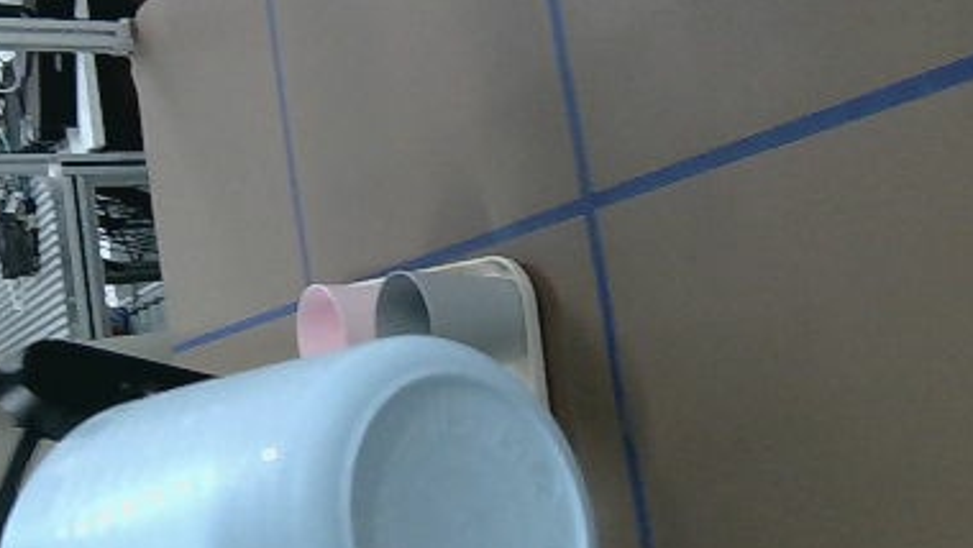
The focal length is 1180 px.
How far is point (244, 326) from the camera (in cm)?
120.2
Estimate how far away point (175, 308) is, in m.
1.382
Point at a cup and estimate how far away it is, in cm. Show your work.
Position in the image: (474, 308)
Edge pixels: (380, 294), (524, 322)
Apparent size = sqrt((524 - 380)**2 + (322 - 294)**2) = 147 px
Actual size ~ 9.5 cm
Depth = focal length * actual size / apparent size = 1180 * 9.5 / 147 = 76.3 cm
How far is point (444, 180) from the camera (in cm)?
84.8
